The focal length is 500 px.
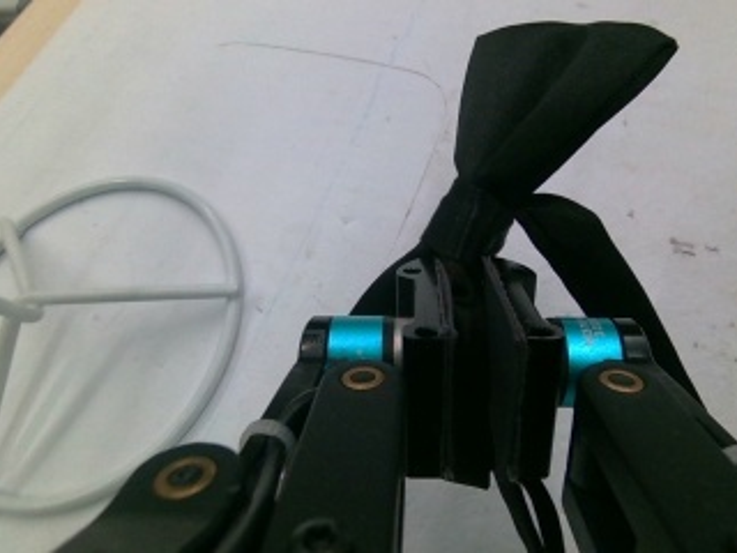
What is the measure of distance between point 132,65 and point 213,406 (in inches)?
7.65

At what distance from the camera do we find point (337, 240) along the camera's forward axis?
203mm

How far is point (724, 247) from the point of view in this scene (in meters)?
0.17

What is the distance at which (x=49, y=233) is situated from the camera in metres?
0.24

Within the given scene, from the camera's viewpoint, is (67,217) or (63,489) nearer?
(63,489)

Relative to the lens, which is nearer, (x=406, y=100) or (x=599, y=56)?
(x=599, y=56)

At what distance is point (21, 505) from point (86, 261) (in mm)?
97

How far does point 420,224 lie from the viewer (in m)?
0.20

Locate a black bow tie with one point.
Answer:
(551, 86)

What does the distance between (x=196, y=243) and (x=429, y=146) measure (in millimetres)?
107

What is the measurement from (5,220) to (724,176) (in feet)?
1.01

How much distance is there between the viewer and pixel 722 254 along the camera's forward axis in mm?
165

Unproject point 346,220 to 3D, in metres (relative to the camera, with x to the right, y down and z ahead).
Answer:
(-0.008, -0.023, 0.206)

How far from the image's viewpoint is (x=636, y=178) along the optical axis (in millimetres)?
183

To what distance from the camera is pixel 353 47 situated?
0.803 feet

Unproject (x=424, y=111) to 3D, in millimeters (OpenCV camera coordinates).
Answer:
(25, -73, 219)

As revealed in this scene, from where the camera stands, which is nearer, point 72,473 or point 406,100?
point 72,473

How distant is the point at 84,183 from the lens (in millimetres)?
249
